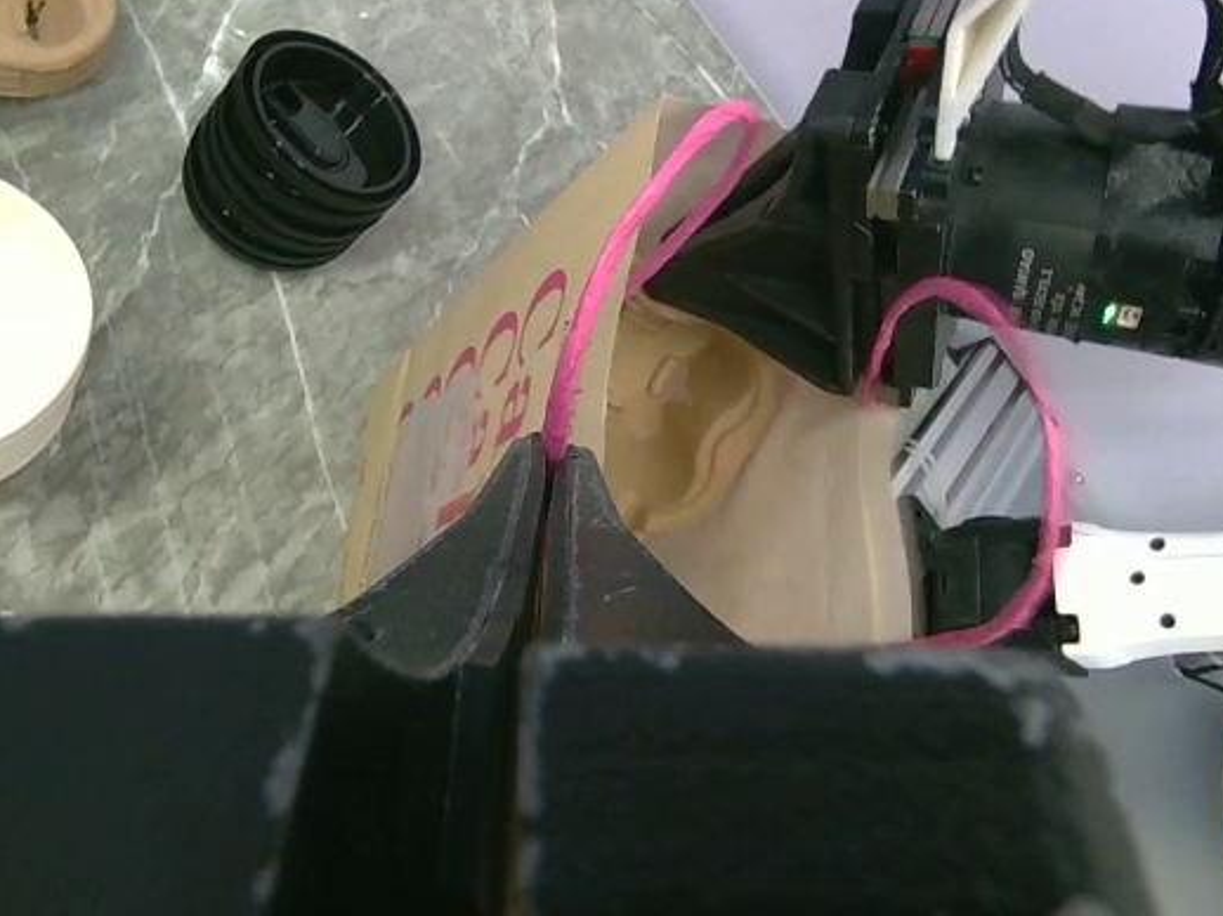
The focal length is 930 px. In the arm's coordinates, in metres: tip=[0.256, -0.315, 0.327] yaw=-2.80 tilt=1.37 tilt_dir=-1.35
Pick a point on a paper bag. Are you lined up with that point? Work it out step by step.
Paper bag: at (751, 478)
Going straight down, the gripper lands at: (205, 667)
Gap right in the picture ≈ 0.132 m
Gap up in the picture ≈ 0.053 m
Picture right, in the arm's axes = (cos(yaw), sin(yaw)) = (cos(-2.80), sin(-2.80)) = (-0.942, -0.335)
Picture up, in the arm's axes = (-sin(yaw), cos(yaw)) = (0.335, -0.942)
Move = gap right · picture right + gap up · picture up = 0.132 · (-0.942, -0.335) + 0.053 · (0.335, -0.942) = (-0.107, -0.094) m
Target = tip + move = (0.256, -0.315) + (-0.107, -0.094) = (0.149, -0.409) m
Distance to move = √((-0.107)² + (-0.094)²) = 0.142 m
Lined up (within 0.02 m)? 0.142 ≥ 0.02, so no
